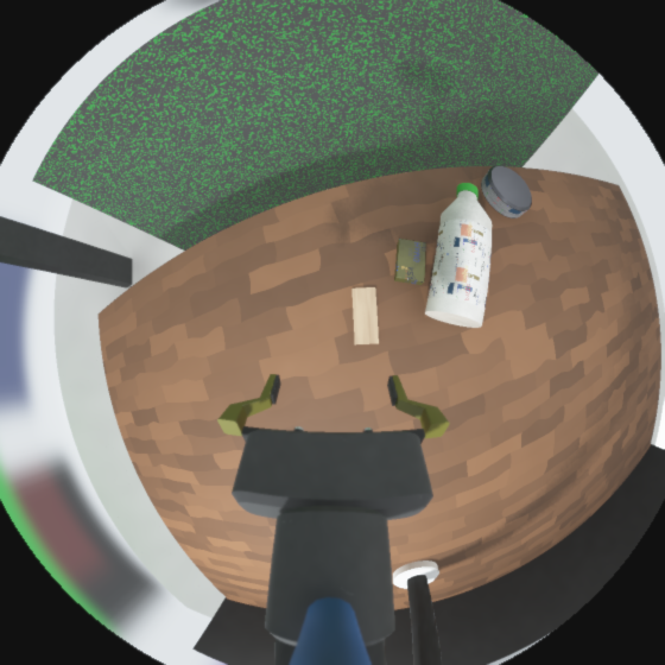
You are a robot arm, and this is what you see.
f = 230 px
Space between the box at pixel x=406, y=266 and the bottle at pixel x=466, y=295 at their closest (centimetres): 0.8
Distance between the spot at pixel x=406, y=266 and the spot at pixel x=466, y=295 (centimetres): 8.2
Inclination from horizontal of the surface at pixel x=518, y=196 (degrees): 0
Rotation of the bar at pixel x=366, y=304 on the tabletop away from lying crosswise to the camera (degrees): 87
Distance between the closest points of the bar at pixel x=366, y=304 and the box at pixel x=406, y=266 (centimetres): 2.5
